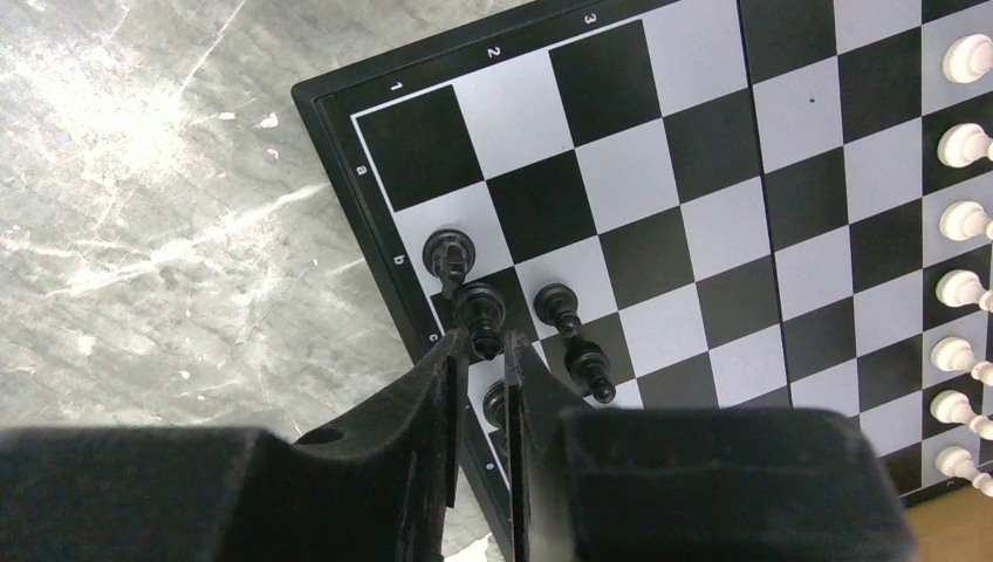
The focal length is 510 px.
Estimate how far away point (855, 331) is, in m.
0.214
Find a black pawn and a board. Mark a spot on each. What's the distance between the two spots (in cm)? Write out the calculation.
Black pawn: pixel (450, 248), depth ~ 16.4 cm
Board: pixel (670, 151), depth ~ 17.5 cm
Gap in the image plane ~ 8.2 cm
Depth gap = 17.5 - 16.4 = 1.1 cm
Straight-line distance = sqrt(gap in the image plane**2 + depth gap**2) = sqrt(8.2**2 + 1.1**2) = 8.3 cm
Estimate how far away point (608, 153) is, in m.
0.171
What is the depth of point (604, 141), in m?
0.170
